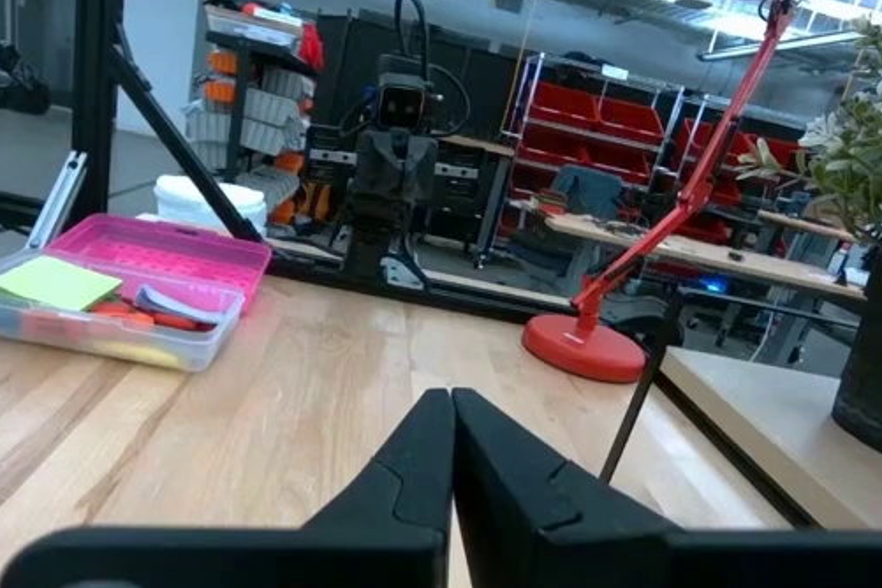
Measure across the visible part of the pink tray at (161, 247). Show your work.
Real span ≈ 21.4 cm
Edges: (76, 226), (261, 278)
Span in the image = √((261 − 76)² + (278 − 226)²) = 192 px
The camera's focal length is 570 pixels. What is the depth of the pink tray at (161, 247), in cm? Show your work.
Distance from the camera = focal length × real span / span in the image = 570 × 21.4 / 192 = 63.5 cm
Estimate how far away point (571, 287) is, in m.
3.045
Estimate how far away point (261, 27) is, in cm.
242.6
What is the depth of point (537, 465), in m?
0.073
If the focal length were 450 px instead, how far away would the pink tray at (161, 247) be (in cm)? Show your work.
Distance from the camera = focal length × real span / span in the image = 450 × 21.4 / 192 = 50.2 cm
